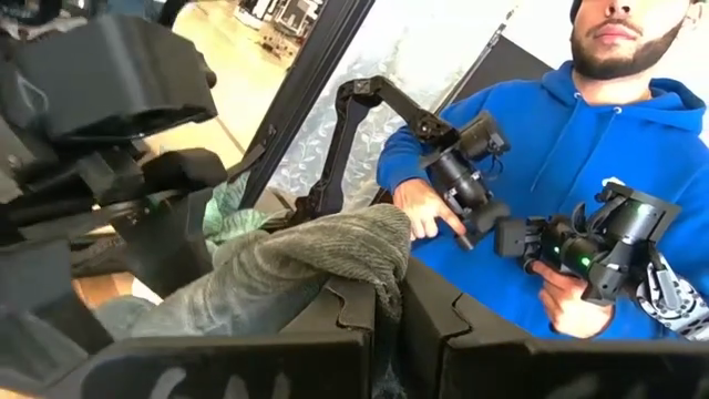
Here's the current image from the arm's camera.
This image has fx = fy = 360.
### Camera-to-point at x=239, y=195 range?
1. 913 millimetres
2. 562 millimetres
2

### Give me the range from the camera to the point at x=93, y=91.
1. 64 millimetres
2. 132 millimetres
2

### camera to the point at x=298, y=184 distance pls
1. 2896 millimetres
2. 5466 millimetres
1

